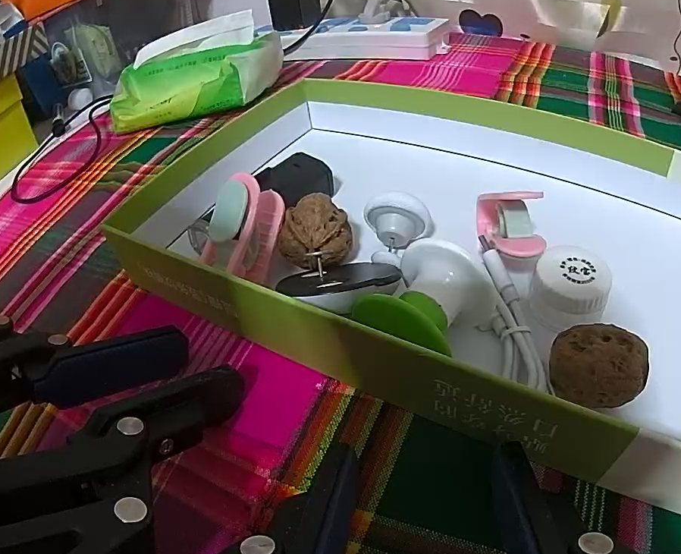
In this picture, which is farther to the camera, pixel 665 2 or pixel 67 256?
pixel 665 2

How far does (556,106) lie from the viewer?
0.936 ft

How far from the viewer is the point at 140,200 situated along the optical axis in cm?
19.4

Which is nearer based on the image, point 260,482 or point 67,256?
point 260,482

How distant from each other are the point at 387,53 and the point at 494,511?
0.383 m

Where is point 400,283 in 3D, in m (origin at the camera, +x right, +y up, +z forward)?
(0.018, -0.002, 0.143)

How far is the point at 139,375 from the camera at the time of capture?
0.146 m

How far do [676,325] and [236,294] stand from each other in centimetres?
15.4

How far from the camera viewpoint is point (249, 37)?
0.330 metres

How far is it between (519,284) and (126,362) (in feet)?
0.443

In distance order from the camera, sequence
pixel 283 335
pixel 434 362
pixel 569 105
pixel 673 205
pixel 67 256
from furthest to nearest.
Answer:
pixel 569 105
pixel 67 256
pixel 673 205
pixel 283 335
pixel 434 362

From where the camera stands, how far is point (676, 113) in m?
0.274

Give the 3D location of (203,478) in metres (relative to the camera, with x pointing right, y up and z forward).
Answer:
(-0.044, -0.059, 0.129)

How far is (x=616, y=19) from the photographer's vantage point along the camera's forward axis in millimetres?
346

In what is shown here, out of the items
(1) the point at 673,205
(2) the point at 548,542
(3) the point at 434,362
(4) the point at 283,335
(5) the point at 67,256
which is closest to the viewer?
(2) the point at 548,542

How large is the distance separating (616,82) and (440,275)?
1.063 ft

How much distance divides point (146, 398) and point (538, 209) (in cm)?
17.3

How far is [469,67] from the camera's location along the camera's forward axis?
1.168 feet

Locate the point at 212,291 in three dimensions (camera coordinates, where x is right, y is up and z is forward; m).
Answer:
(-0.043, -0.004, 0.152)

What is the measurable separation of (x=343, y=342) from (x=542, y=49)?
41.1 centimetres

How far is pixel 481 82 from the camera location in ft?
1.065

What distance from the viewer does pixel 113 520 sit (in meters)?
0.073

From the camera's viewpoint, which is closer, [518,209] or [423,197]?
[518,209]
